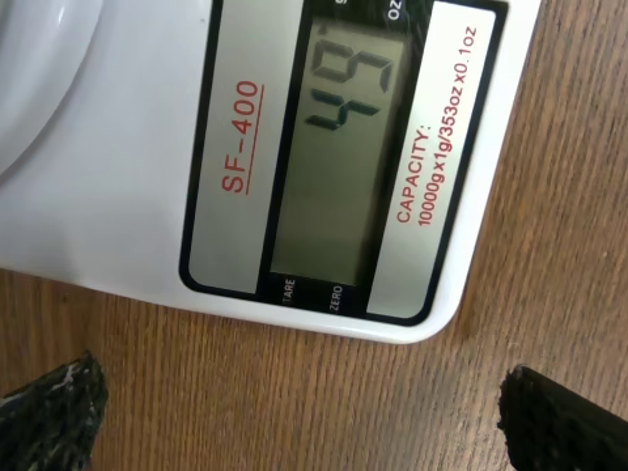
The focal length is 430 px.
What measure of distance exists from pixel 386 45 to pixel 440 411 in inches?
3.68

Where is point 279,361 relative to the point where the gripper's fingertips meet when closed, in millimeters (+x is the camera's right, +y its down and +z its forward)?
(-8, 1, 23)

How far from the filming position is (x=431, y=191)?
89 millimetres

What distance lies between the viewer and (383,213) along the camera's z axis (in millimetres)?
90

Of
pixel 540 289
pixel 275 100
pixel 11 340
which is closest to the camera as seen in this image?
pixel 275 100

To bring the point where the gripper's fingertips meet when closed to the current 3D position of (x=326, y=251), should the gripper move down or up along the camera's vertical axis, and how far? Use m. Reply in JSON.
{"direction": "up", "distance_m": 0.030}

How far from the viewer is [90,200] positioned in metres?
0.089

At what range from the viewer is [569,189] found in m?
0.100

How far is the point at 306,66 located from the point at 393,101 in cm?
1.9

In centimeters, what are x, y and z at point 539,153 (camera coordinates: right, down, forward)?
(5.3, -1.9, 10.0)

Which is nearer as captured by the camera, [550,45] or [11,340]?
[550,45]

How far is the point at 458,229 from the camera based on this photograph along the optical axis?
0.090 metres

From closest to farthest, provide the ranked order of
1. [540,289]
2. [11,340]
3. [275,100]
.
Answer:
1. [275,100]
2. [540,289]
3. [11,340]

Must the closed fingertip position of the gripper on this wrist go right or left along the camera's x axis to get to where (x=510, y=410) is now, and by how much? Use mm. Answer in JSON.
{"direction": "right", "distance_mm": 46}

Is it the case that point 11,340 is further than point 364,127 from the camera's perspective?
Yes

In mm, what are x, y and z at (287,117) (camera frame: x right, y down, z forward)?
(-5, -24, 86)

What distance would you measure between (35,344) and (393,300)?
0.108 metres

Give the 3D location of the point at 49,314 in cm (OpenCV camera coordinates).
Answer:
(-7.8, 2.3, 12.4)

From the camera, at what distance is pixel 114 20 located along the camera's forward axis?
8.1 centimetres

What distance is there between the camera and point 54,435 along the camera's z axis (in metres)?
0.075

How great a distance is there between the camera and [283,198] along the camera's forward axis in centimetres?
8.9

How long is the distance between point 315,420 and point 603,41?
118mm

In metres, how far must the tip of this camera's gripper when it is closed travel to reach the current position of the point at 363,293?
0.025

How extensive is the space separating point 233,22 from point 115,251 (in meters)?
0.053

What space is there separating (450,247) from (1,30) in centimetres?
9.2

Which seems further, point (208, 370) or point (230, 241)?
point (208, 370)

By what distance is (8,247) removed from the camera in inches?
3.66
